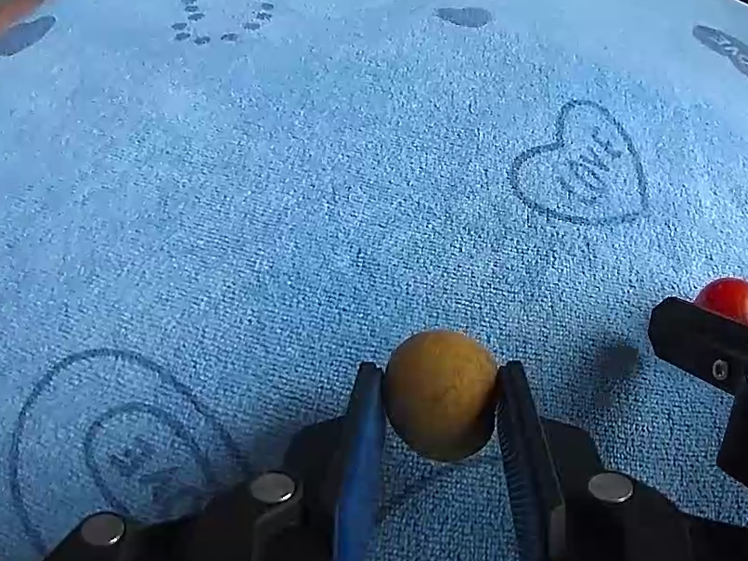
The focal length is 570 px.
To keep a tool well away from the small tan-brown round fruit seen at column 438, row 376, on which side of the red cherry tomato seen at column 727, row 296 should it wait, left or right in the image?
=> right
From this camera angle, which side of the small tan-brown round fruit seen at column 438, row 376 should you avoid searching to find the red cherry tomato seen at column 727, row 296: left or right?
=> left
Which of the small tan-brown round fruit seen at column 438, row 376 or the red cherry tomato seen at column 727, row 296 could the wrist camera touch with a longer straight move?
=> the red cherry tomato
